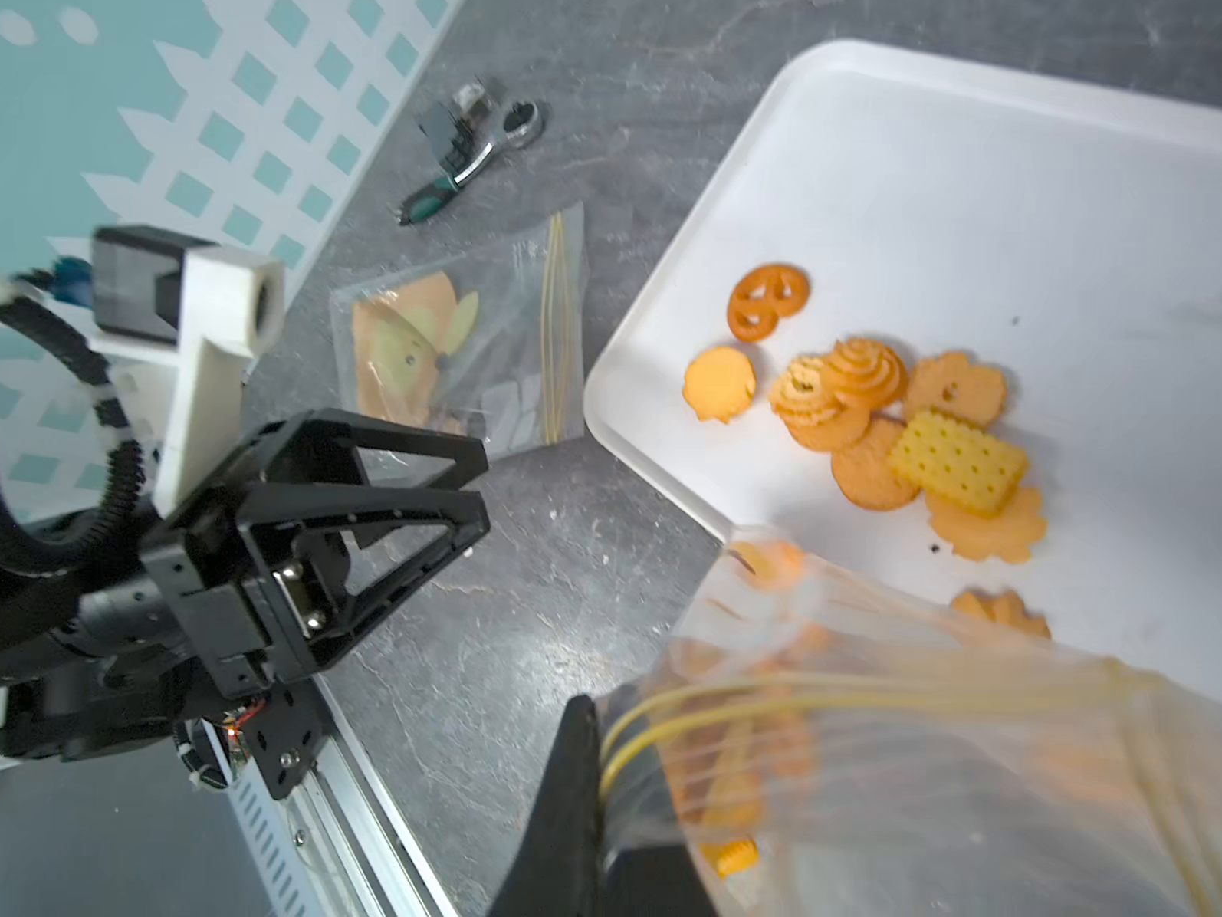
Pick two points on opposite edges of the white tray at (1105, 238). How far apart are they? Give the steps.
Real size: about 23.8 cm
Edge pixels: (956, 592), (1128, 94)
Apparent size = sqrt((1128 - 956)^2 + (592 - 94)^2) = 527 px
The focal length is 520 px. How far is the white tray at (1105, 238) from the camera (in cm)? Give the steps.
Distance from the camera = focal length * real size / apparent size = 520 * 23.8 / 527 = 23.5 cm
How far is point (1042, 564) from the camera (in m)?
0.23
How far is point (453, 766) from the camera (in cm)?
33.7
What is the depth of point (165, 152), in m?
0.47
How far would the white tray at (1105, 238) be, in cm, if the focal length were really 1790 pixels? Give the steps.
Distance from the camera = focal length * real size / apparent size = 1790 * 23.8 / 527 = 80.8 cm
